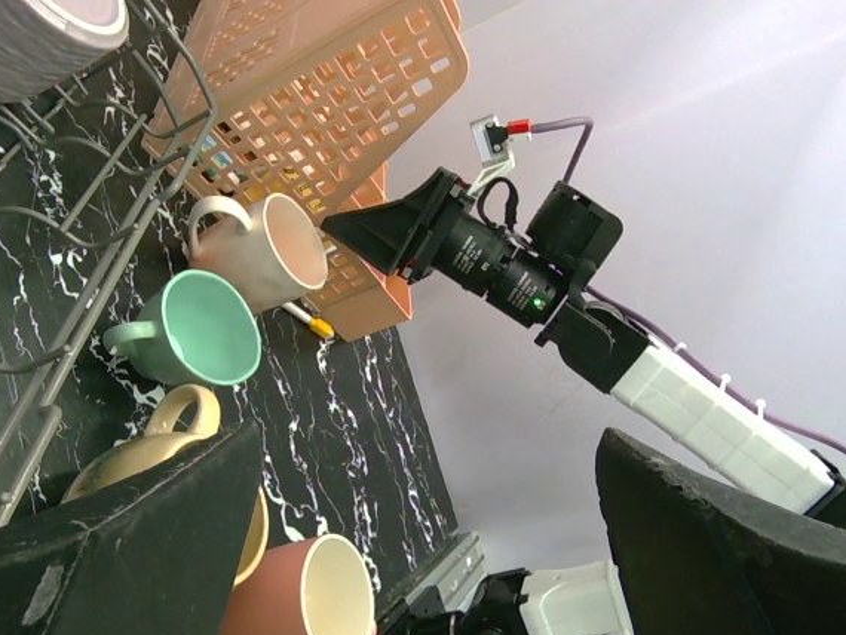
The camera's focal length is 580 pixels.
[request] Suppose a hand presses on the camera-view left side of the tan cup at pixel (x=299, y=619) and shoves it sideways; will the tan cup at pixel (x=299, y=619) go away from the gripper or toward the gripper?
[reply] Toward the gripper
[request] Right or left: which direction should I push the teal cup at pixel (x=193, y=334) to close its gap with the photo's centre line?
[reply] Right
